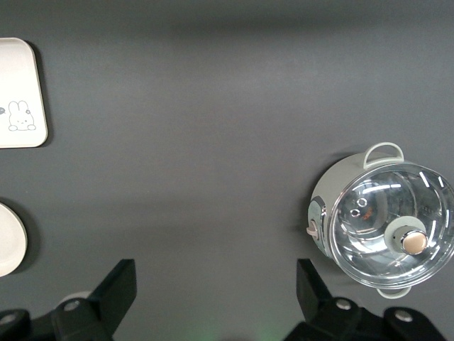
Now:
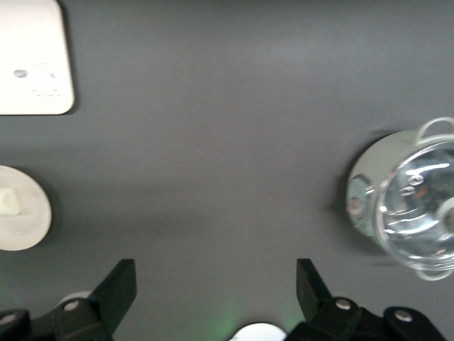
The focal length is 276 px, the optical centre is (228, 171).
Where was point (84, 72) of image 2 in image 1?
[56, 108]
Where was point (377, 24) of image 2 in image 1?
[326, 56]
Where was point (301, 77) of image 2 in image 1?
[259, 105]
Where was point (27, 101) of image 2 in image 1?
[4, 135]
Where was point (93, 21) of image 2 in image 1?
[64, 62]
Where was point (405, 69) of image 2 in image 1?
[356, 96]
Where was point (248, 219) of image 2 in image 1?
[217, 241]
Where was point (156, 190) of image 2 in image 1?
[127, 215]
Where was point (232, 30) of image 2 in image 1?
[192, 66]
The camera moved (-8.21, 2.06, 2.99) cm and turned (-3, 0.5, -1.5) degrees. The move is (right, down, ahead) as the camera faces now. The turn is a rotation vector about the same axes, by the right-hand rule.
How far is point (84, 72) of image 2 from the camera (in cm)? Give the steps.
Same point in image 1: (56, 108)
Lens distortion: small
Without the rotation = (56, 108) rotated by (3, -0.5, 1.5) degrees = (52, 88)
Parallax in x = 52 − 84 = -32 px
Pixels from centre = 52 − 228 = -176 px
Depth = (focal length × move right − pixels from centre × move ahead) / parallax = (276 × (-8.21) − (-176) × 2.99) / (-32) = (-2265.96 − (-526.24)) / (-32) = -1739.72 / (-32) = 54.4 cm
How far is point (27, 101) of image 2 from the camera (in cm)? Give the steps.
Same point in image 1: (4, 135)
Lens distortion: small
Without the rotation = (4, 135) rotated by (3, -0.5, 1.5) degrees = (-1, 114)
Parallax in x = -1 − 27 = -28 px
Pixels from centre = -1 − 228 = -229 px
Depth = (focal length × move right − pixels from centre × move ahead) / parallax = (276 × (-8.21) − (-229) × 2.99) / (-28) = (-2265.96 − (-684.71)) / (-28) = -1581.25 / (-28) = 56.5 cm
